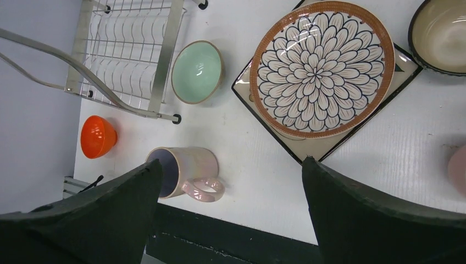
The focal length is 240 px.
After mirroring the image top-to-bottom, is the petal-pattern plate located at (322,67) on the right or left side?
right
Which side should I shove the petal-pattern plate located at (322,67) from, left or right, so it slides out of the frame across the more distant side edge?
right
